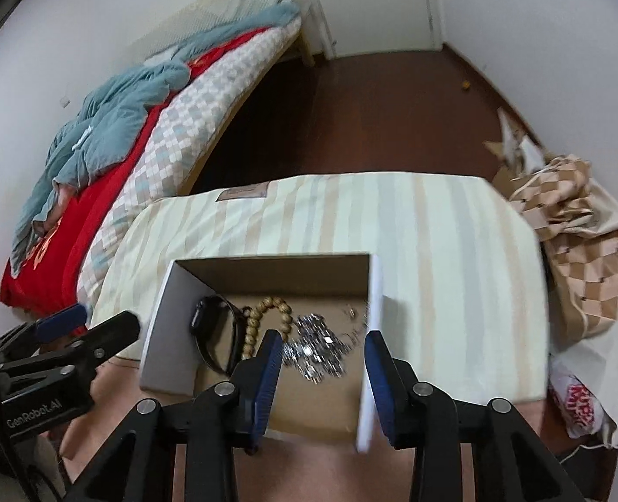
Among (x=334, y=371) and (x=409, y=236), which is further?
(x=409, y=236)

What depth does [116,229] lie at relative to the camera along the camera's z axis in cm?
40.4

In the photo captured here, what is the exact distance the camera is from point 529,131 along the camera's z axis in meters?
0.75

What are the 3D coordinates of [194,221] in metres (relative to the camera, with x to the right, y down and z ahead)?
(-0.156, -0.041, 0.343)

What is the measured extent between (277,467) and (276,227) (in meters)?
0.24

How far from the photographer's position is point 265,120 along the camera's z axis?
53.74 inches

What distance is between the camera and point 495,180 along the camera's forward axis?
0.57 metres

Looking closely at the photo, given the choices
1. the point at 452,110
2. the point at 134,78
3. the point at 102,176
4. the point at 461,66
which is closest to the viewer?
the point at 102,176

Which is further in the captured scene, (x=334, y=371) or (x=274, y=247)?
(x=274, y=247)

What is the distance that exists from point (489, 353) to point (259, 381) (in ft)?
0.61

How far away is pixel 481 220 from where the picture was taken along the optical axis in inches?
8.62

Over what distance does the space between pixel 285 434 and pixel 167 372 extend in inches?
5.20

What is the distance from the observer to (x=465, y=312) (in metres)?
0.19

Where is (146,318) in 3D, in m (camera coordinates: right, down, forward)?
(-0.193, 0.075, 0.268)

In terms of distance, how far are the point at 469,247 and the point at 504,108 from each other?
1264 millimetres

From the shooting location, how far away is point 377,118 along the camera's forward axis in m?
1.11

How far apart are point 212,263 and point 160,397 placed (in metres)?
0.13

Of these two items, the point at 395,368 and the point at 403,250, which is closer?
the point at 395,368

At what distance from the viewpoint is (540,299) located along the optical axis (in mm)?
168

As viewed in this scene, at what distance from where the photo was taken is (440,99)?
43.03 inches

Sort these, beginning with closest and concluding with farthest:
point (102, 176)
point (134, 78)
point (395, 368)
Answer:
1. point (395, 368)
2. point (102, 176)
3. point (134, 78)

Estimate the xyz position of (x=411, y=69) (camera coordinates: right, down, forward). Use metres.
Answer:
(0.631, -1.178, 1.345)

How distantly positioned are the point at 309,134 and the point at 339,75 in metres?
0.73
